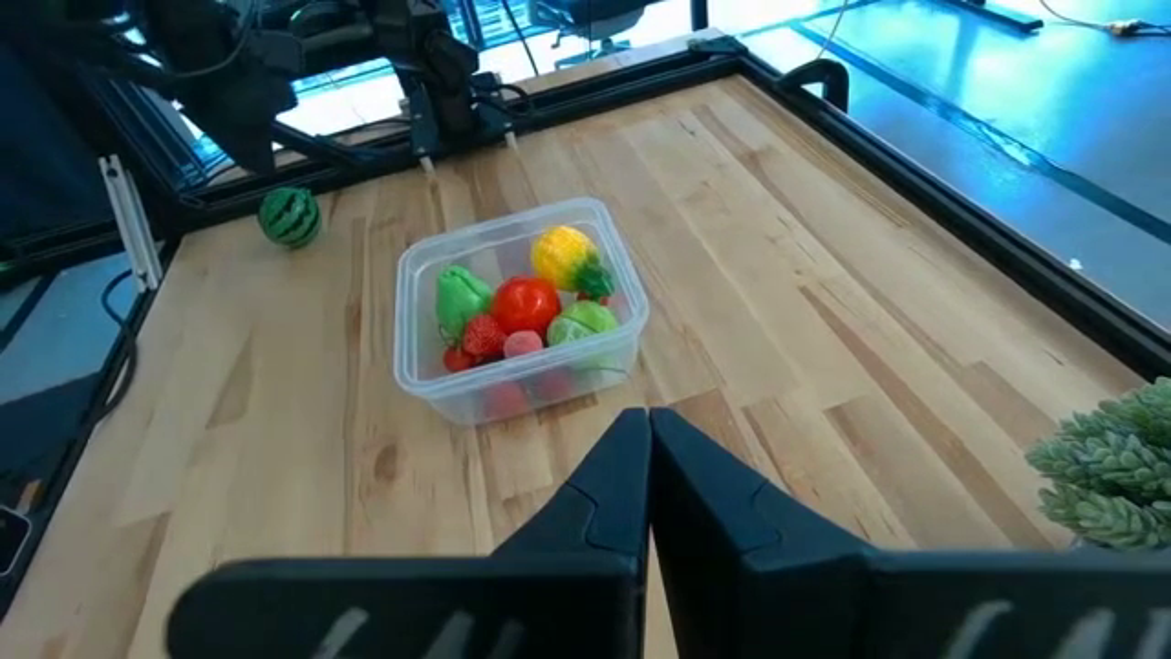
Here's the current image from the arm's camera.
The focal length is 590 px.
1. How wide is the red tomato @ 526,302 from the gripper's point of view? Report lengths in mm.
51 mm
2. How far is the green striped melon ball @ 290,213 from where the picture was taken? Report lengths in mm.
610 mm
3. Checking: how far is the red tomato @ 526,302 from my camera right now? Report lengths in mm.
431 mm
